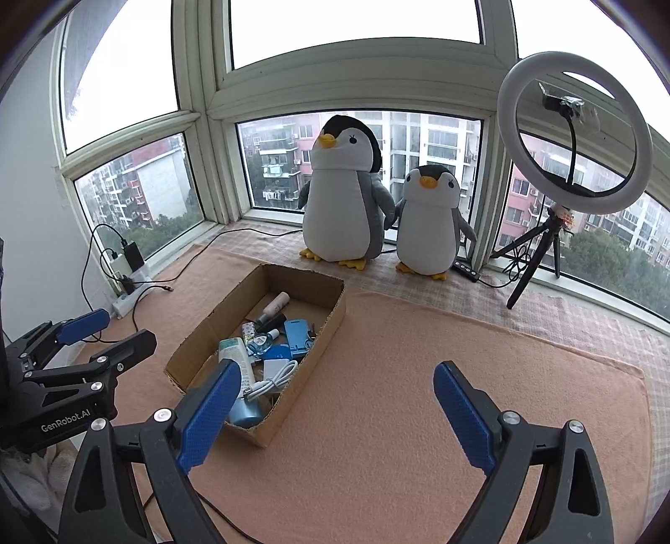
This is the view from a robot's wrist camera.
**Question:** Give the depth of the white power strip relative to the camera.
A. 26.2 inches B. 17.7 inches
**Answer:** B.

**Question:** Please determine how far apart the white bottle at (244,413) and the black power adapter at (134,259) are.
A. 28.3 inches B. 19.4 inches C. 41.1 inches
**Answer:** B.

